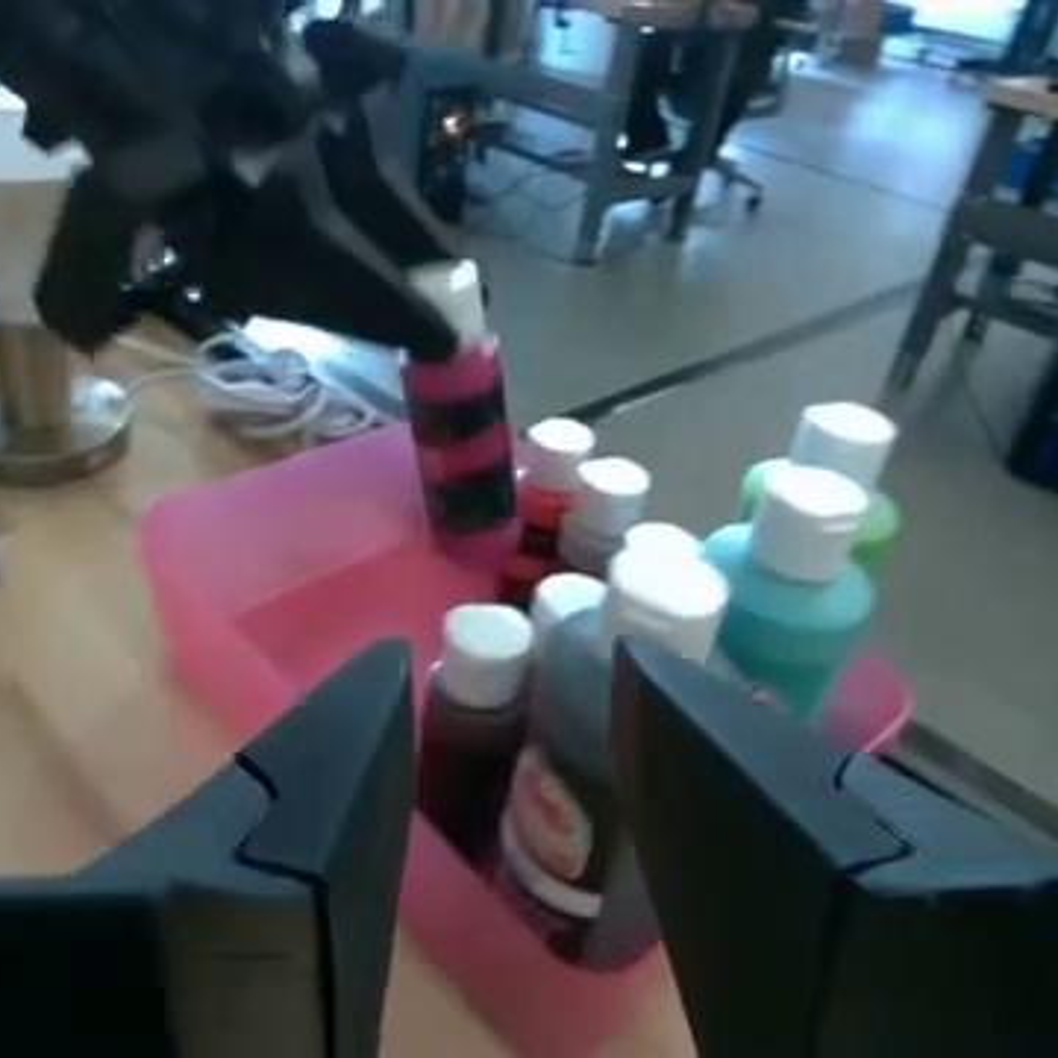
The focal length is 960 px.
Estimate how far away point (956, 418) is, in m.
2.67
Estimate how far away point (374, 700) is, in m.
0.09
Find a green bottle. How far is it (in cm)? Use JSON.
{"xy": [847, 436], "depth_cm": 28.9}
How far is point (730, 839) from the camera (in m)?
0.08
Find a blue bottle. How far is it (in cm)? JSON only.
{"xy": [803, 603], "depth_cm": 26.1}
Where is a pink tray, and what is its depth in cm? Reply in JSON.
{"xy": [301, 574], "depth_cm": 45.0}
